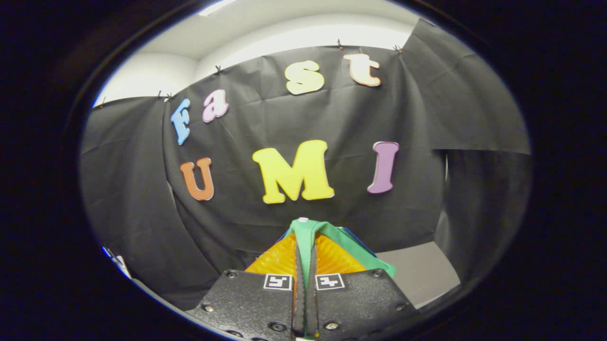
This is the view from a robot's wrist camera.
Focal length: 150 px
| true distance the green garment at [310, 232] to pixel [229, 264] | 132.6 cm |
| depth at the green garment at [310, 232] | 12.5 cm |
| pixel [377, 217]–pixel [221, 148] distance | 94.7 cm |
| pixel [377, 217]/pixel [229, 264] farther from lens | pixel [229, 264] |
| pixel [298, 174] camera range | 71.3 cm |
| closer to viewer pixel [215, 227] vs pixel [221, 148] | pixel [221, 148] |
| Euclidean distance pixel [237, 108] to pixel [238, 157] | 30.6 cm |
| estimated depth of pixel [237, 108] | 68.0 cm |
